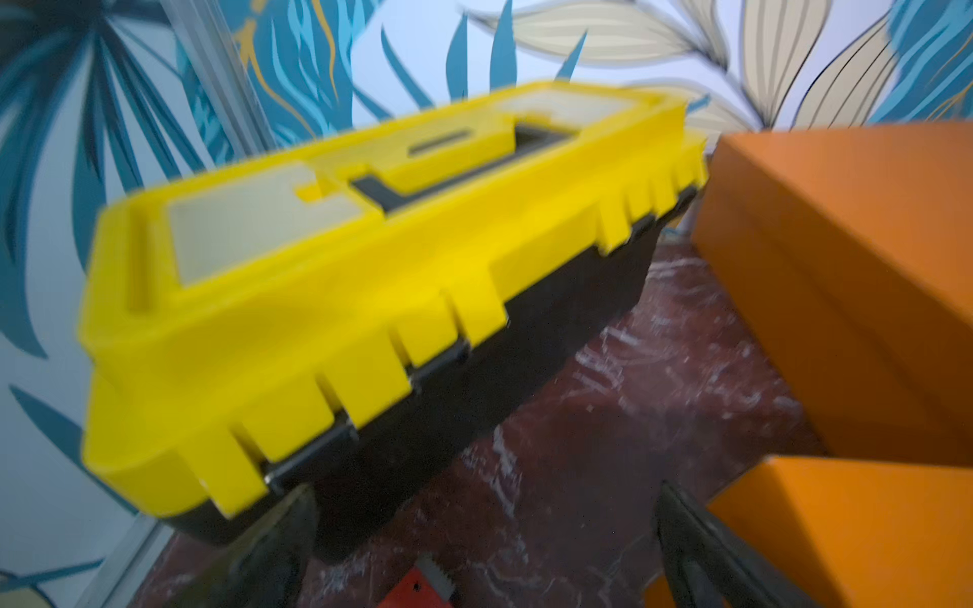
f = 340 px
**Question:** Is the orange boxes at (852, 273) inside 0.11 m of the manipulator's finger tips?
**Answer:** No

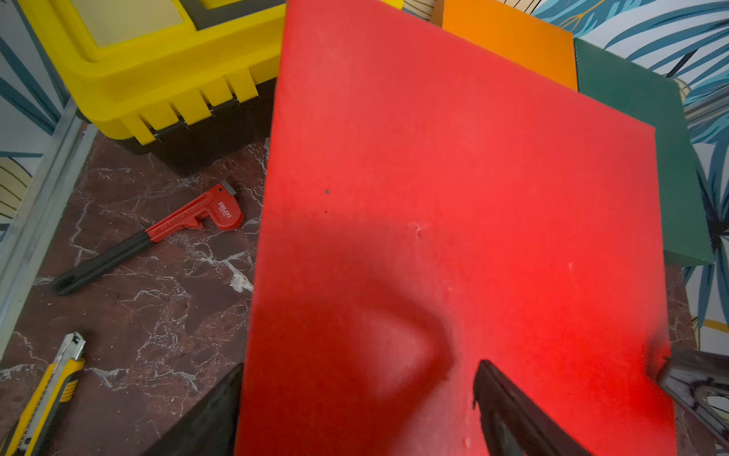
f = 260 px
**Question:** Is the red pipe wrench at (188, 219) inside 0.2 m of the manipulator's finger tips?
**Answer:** No

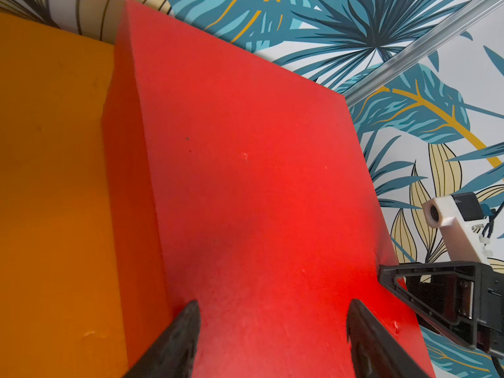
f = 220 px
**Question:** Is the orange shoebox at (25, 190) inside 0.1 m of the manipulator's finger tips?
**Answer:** No

